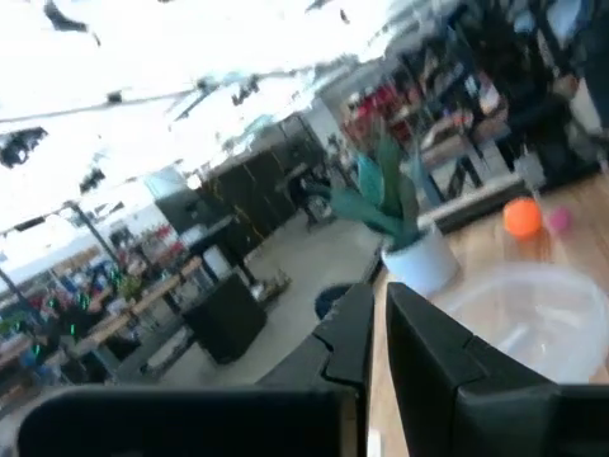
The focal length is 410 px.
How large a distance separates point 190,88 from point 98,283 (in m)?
2.348

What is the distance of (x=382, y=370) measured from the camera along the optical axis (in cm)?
46.7

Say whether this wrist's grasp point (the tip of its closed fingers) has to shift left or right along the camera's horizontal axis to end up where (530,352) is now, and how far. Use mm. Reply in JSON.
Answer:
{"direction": "right", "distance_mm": 181}

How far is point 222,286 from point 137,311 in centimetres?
72.8

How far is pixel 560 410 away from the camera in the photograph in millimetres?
34

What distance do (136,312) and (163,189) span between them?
1.737 meters

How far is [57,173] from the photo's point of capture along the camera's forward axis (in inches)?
171.39

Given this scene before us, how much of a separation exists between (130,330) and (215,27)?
2.879 meters

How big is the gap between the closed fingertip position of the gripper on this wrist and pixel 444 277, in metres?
0.497

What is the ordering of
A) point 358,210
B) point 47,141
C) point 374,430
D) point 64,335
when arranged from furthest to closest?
point 47,141
point 64,335
point 358,210
point 374,430

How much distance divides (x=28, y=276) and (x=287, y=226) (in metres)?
2.675

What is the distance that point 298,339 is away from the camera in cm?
318.7

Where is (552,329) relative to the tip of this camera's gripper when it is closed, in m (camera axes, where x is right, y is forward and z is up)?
(0.206, 0.246, -0.073)

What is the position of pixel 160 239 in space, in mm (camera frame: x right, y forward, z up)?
(-1538, 4621, -118)

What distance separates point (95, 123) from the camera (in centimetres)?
445.0

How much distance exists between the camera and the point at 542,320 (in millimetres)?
374

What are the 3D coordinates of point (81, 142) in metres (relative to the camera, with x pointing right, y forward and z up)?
(-2.288, 4.506, 0.887)

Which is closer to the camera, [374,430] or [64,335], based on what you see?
[374,430]

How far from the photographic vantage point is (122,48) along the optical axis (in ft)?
12.081

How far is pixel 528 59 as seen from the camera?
51.6 cm

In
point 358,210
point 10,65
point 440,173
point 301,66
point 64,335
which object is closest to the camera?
point 358,210

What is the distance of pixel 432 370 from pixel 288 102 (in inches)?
200.66

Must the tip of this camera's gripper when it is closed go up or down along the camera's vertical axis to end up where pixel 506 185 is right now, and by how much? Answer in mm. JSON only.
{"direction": "up", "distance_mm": 100}

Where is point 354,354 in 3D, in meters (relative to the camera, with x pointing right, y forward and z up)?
(0.008, 0.066, -0.021)

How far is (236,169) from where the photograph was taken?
16.617ft

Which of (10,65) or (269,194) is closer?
(10,65)

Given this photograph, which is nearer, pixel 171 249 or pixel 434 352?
pixel 434 352
